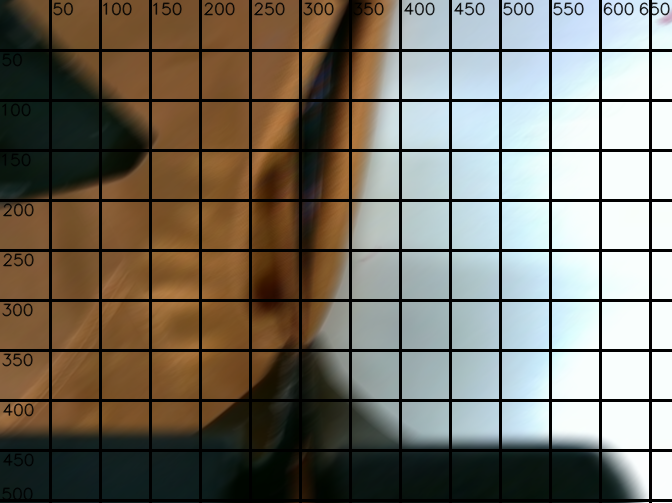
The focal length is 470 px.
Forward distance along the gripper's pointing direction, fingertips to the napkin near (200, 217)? Estimated 5.4 cm.
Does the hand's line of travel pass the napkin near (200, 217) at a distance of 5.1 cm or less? Yes
